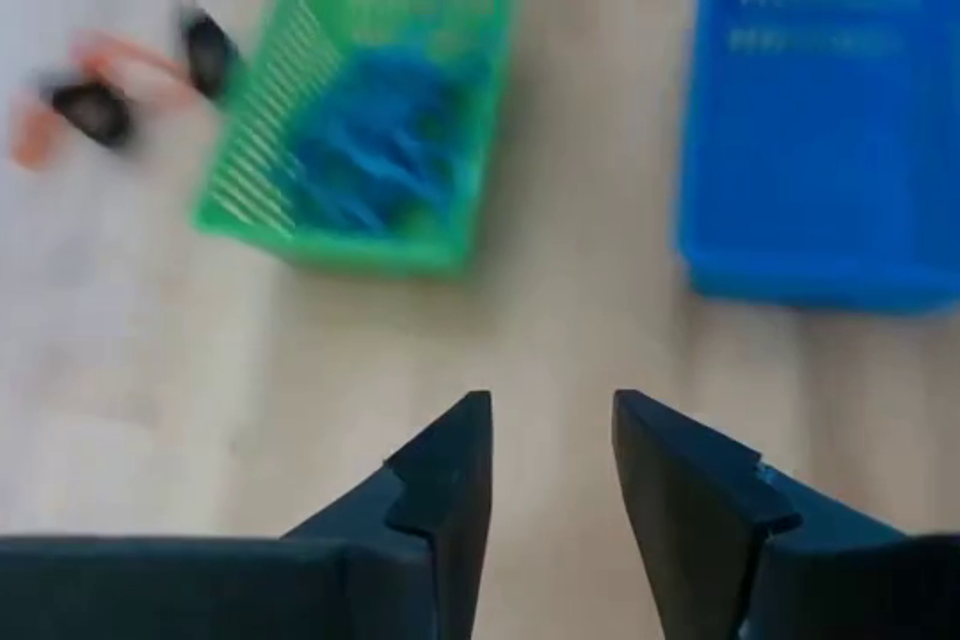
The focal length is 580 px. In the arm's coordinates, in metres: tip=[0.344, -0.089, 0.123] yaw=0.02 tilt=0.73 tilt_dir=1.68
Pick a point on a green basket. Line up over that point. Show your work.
Green basket: pixel (251, 214)
Where the gripper would land: (553, 494)
Offset right in the picture: about -0.128 m
Offset up in the picture: about 0.118 m
Picture right, in the arm's axes = (cos(yaw), sin(yaw)) = (cos(0.02), sin(0.02)) = (1.000, 0.020)
Picture up, in the arm's axes = (-sin(yaw), cos(yaw)) = (-0.020, 1.000)
Move = offset right * picture right + offset up * picture up = -0.128 * (1.000, 0.020) + 0.118 * (-0.020, 1.000) = (-0.130, 0.115) m
Goal = tip + move = (0.344, -0.089) + (-0.130, 0.115) = (0.214, 0.026) m
Length of the move = sqrt((-0.130)^2 + 0.115^2) = 0.174 m
Lined up before the move (within 0.02 m)? 0.174 >= 0.02, so no
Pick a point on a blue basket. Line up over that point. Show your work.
Blue basket: pixel (863, 203)
Where the gripper would land: (553, 494)
Offset right in the picture: about 0.140 m
Offset up in the picture: about 0.119 m
Picture right, in the arm's axes = (cos(yaw), sin(yaw)) = (cos(0.02), sin(0.02)) = (1.000, 0.020)
Picture up, in the arm's axes = (-sin(yaw), cos(yaw)) = (-0.020, 1.000)
Move = offset right * picture right + offset up * picture up = 0.140 * (1.000, 0.020) + 0.119 * (-0.020, 1.000) = (0.138, 0.122) m
Goal = tip + move = (0.344, -0.089) + (0.138, 0.122) = (0.482, 0.033) m
Length of the move = sqrt(0.138^2 + 0.122^2) = 0.184 m
Lined up before the move (within 0.02 m)? 0.184 >= 0.02, so no
